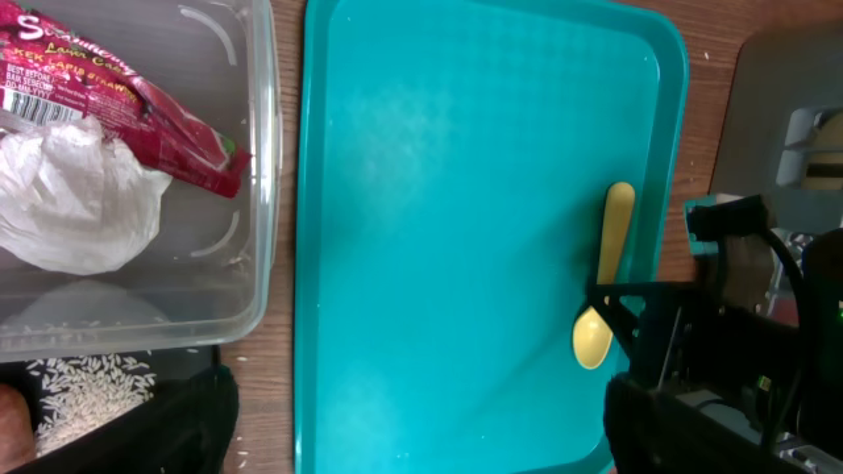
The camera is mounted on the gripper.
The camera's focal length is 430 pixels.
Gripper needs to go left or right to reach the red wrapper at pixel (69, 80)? left
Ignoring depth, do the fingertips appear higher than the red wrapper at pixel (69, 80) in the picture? no
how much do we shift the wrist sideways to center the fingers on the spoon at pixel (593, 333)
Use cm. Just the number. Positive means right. 14.9
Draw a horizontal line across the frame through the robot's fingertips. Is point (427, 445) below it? yes
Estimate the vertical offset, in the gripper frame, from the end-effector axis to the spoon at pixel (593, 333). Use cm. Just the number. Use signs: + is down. 16.7
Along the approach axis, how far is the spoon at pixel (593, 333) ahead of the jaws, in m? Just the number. 0.228
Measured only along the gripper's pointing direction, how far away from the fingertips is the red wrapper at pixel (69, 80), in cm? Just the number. 16.7
